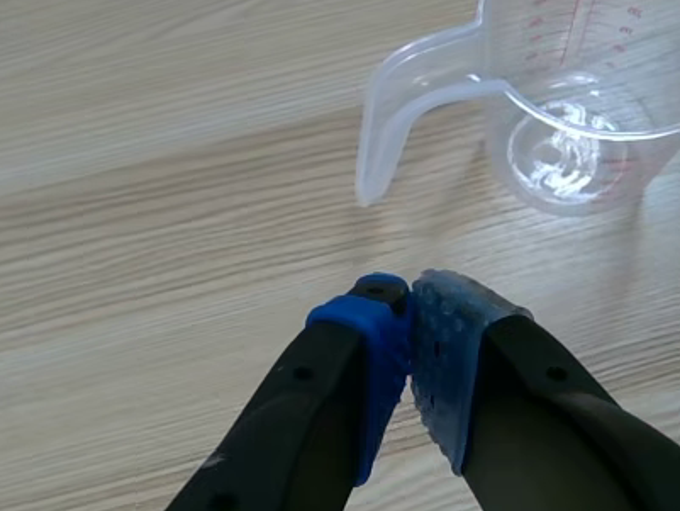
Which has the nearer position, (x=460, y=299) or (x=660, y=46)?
(x=460, y=299)

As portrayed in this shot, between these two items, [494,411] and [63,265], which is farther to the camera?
[63,265]

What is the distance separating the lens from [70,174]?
333 mm

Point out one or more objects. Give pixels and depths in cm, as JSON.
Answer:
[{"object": "empty cup", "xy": [609, 75], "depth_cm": 30.8}]

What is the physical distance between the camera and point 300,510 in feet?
0.226

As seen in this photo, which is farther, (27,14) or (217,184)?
(27,14)

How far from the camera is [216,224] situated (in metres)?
0.311

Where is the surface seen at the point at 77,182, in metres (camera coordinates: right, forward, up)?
(-0.129, 0.330, 0.036)

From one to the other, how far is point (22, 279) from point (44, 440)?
0.255 ft

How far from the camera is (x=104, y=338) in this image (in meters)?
0.294

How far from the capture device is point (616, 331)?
0.268 metres

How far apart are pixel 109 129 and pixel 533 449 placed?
0.310 m

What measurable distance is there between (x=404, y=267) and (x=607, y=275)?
8.6 cm

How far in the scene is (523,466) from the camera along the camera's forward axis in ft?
0.269

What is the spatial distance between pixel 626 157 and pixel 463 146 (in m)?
0.101

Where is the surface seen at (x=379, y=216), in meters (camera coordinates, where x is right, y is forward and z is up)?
(0.018, 0.303, 0.018)

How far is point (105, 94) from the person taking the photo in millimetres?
352

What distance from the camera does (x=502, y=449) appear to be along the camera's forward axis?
0.087m
